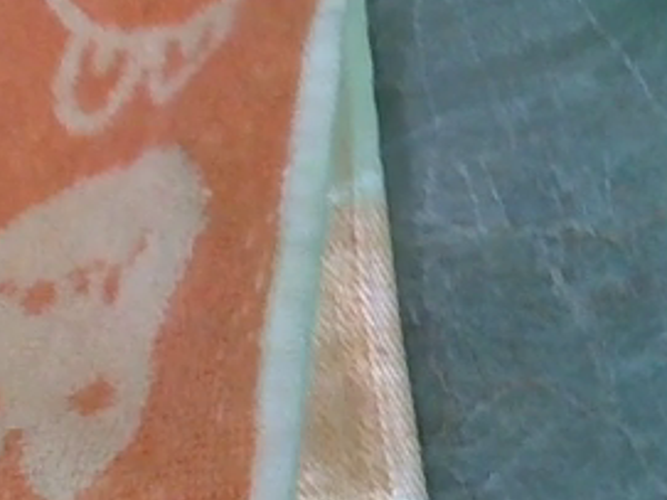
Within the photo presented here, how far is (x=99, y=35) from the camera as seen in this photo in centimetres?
18.5

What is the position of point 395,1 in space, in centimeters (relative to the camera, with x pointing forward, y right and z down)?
(18.1, 1.1, -4.7)

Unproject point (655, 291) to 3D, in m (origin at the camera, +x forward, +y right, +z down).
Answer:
(0.173, 0.056, 0.007)

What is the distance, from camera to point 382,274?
0.18m

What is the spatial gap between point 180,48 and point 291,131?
30 mm

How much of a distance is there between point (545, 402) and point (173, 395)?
6.8 cm

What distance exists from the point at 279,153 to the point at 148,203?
0.03 metres

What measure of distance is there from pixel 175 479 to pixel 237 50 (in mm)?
78

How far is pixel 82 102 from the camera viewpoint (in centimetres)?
18.4

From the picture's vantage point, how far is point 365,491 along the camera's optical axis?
0.605 ft

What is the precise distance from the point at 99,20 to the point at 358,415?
0.09 metres

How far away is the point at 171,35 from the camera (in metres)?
0.18

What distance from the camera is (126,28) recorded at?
18.4 cm

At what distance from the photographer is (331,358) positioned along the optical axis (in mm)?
186

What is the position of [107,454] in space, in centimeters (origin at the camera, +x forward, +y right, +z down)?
(15.7, -3.7, 3.3)

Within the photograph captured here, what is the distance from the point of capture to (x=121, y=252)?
0.571 ft

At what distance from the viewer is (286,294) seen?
0.16 m

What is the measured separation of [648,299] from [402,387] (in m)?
0.05
